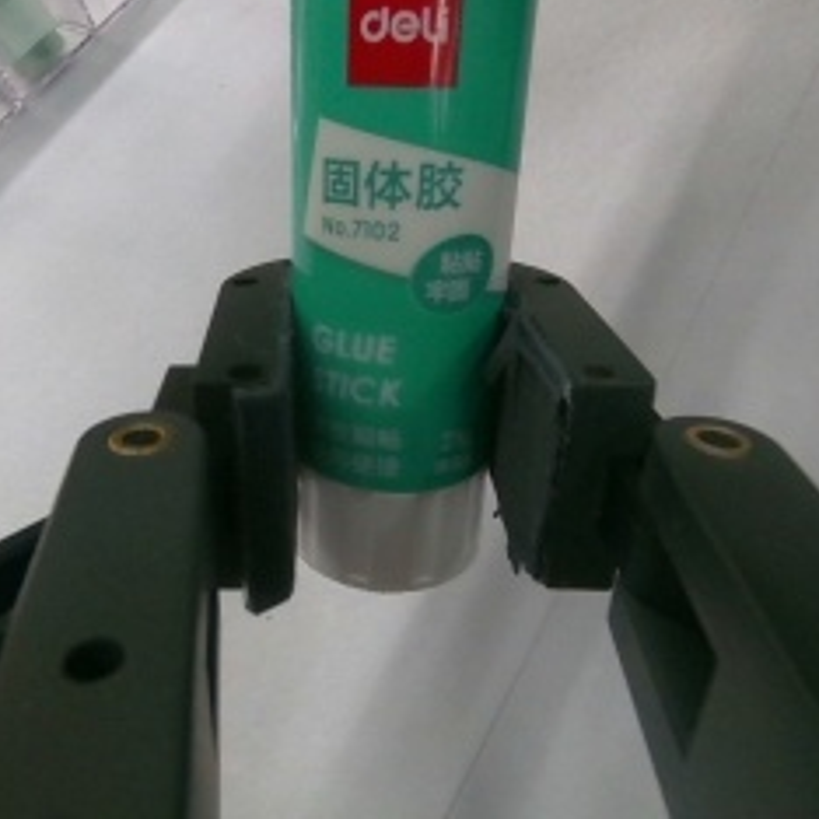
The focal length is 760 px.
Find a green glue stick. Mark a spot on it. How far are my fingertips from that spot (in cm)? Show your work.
Where the fingertips would meet: pixel (369, 366), depth ≈ 10.8 cm
Green glue stick: pixel (411, 43), depth ≈ 8.2 cm
Forward = object depth − fingertip depth = 8.2 − 10.8 = -2.6 cm
Right of the fingertips ≈ 0.3 cm
Down from the fingertips ≈ -3.4 cm
Straight-line distance = √(forward² + right² + down²) = √((-2.6)² + 0.3² + (-3.4)²) = 4.3 cm
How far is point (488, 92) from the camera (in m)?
0.085
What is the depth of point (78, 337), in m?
0.207
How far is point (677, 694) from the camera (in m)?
0.074
